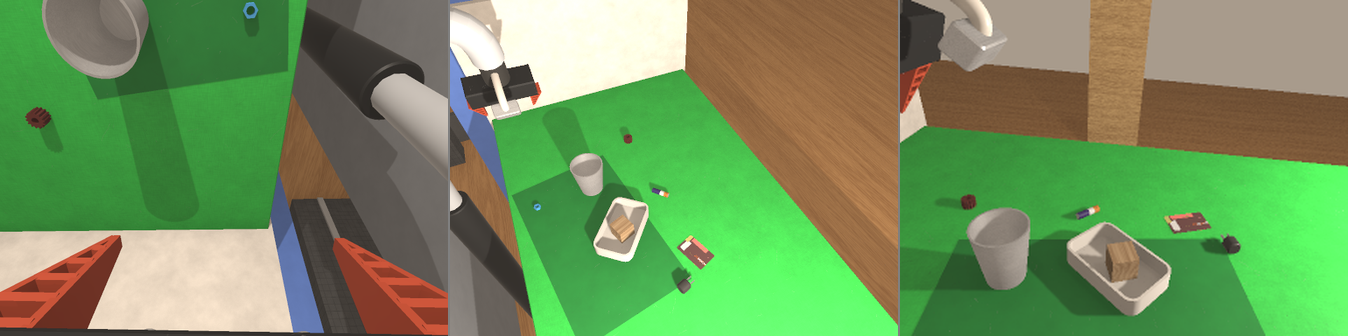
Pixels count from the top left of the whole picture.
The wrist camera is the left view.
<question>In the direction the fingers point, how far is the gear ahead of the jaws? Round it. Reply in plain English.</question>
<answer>Approximately 29 cm.</answer>
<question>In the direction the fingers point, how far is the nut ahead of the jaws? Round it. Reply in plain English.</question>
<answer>Approximately 27 cm.</answer>
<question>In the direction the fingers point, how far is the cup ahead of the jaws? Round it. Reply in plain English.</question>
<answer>Approximately 25 cm.</answer>
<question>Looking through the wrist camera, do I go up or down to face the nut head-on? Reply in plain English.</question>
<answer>Head up to aim at the nut.</answer>
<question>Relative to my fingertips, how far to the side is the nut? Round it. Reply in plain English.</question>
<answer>Maybe 3 cm right.</answer>
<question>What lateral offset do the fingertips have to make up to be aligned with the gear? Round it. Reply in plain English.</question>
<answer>Roughly 29 cm left for the gear.</answer>
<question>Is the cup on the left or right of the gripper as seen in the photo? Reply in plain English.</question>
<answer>Left, as far as I can tell.</answer>
